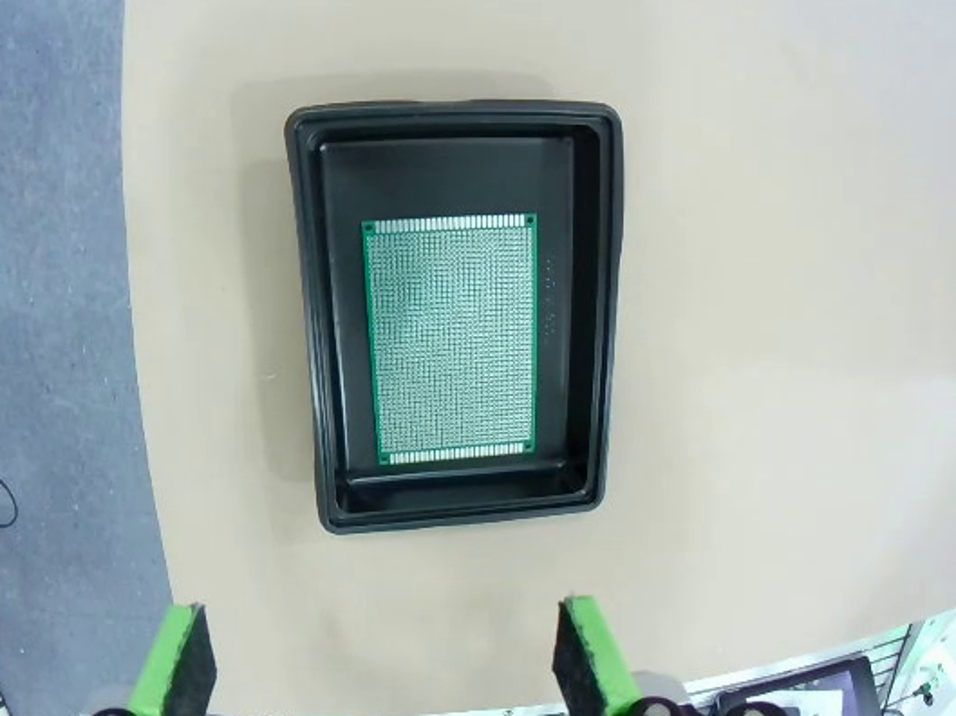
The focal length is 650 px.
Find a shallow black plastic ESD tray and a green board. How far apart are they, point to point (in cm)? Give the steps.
Shallow black plastic ESD tray: pixel (369, 161), depth ≈ 26.7 cm
Green board: pixel (449, 279), depth ≈ 29.0 cm
Difference in the image plane ≈ 6.0 cm
Depth difference = 29.0 - 26.7 = 2.3 cm
Total distance = sqrt(difference in the image plane^2 + depth difference^2) = sqrt(6.0^2 + 2.3^2) = 6.4 cm
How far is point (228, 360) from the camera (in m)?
0.301
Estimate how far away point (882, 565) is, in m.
0.387
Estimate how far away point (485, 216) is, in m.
0.280
